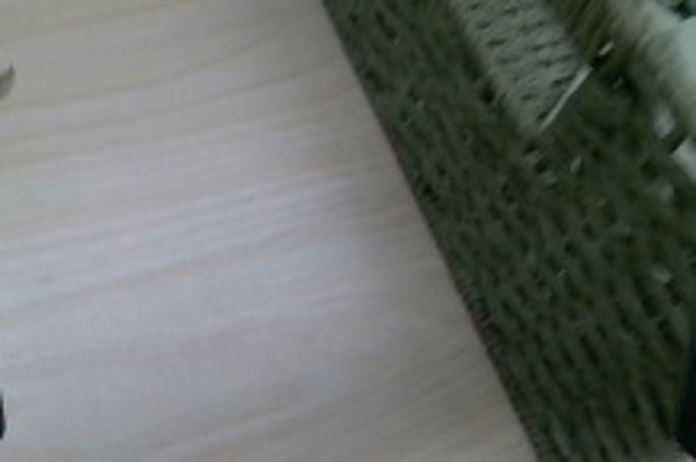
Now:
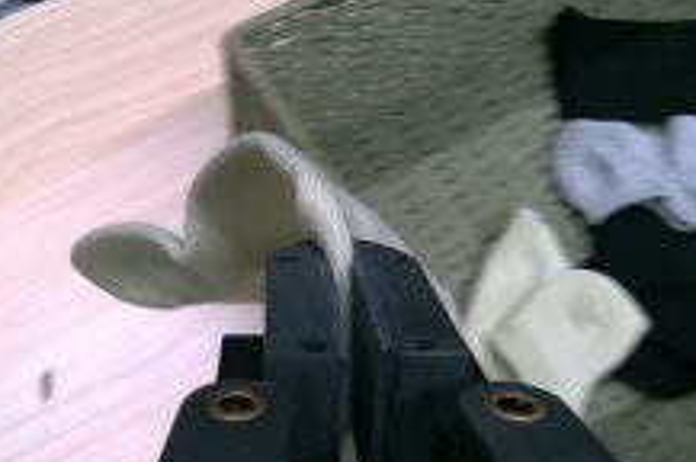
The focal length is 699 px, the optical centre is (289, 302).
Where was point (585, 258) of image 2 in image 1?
out of view
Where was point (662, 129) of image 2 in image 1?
out of view
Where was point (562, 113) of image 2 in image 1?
out of view
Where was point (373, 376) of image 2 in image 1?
on the gripper
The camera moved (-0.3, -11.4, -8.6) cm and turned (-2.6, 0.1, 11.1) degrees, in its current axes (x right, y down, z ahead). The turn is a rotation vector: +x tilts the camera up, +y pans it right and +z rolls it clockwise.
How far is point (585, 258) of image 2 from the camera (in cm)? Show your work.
In image 1: out of view, so can't triangulate
Depth by eye ≈ 37.6 cm
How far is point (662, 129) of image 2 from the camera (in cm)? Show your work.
In image 1: out of view, so can't triangulate
Depth by eye ≈ 40.8 cm
